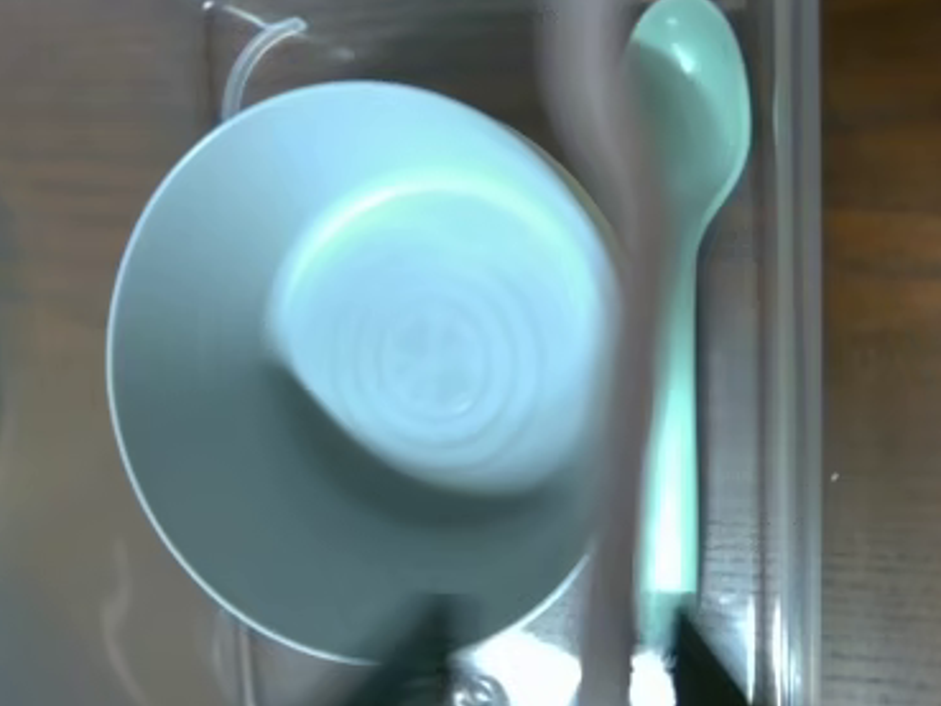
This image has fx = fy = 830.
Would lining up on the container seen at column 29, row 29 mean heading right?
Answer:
No
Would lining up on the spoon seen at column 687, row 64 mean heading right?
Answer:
Yes
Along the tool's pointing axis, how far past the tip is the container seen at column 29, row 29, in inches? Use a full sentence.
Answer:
For the fingertips to be even with the container seen at column 29, row 29, the arm must advance 8.1 inches.
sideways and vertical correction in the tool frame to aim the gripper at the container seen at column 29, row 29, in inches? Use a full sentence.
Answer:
The alignment correction needed for the container seen at column 29, row 29 in the end effector's frame is 6.6 inches left and 2.3 inches up.
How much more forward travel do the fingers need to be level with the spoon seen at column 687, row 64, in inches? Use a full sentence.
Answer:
In the gripper's forward direction, the gap from the tips to the spoon seen at column 687, row 64 measures 5.3 inches.
